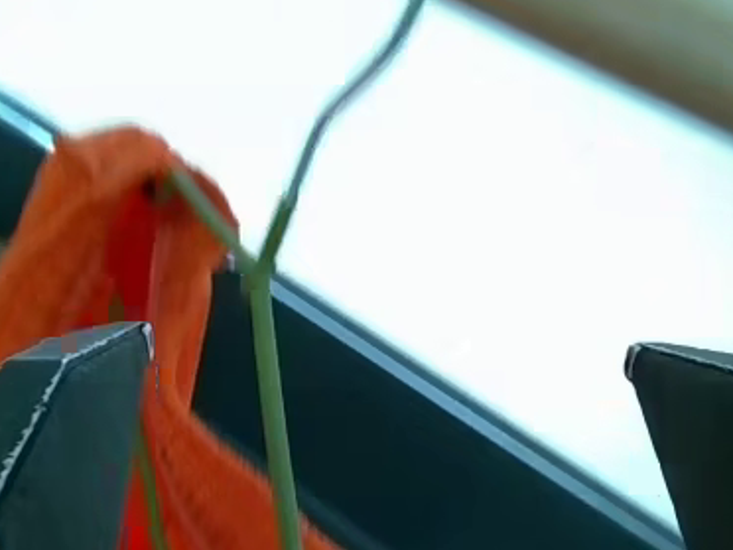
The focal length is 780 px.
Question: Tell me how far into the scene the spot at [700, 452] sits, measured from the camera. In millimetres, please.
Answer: About 89 millimetres

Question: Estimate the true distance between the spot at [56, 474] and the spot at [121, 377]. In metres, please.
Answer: About 0.024 metres

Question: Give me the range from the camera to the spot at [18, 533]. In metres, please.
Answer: About 0.062 metres

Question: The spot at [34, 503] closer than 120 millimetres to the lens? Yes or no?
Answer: Yes

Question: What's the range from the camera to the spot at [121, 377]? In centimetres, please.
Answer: About 9.4 centimetres

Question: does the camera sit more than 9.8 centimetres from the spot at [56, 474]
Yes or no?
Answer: No

